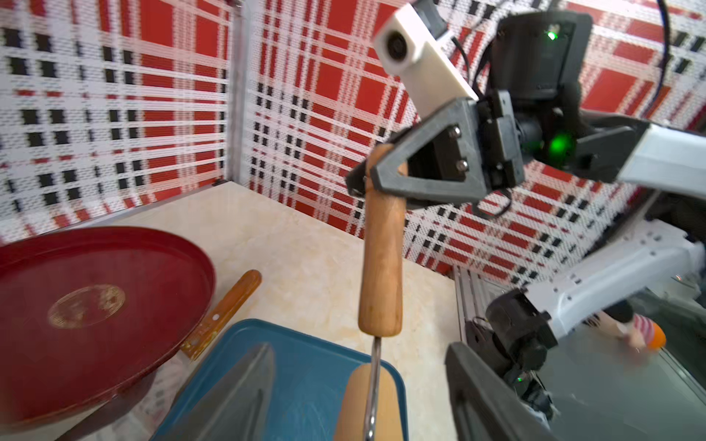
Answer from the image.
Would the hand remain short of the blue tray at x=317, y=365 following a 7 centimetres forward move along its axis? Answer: yes
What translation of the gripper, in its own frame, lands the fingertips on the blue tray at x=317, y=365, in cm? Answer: left: 5.6 centimetres, down: 25.3 centimetres, forward: 16.8 centimetres
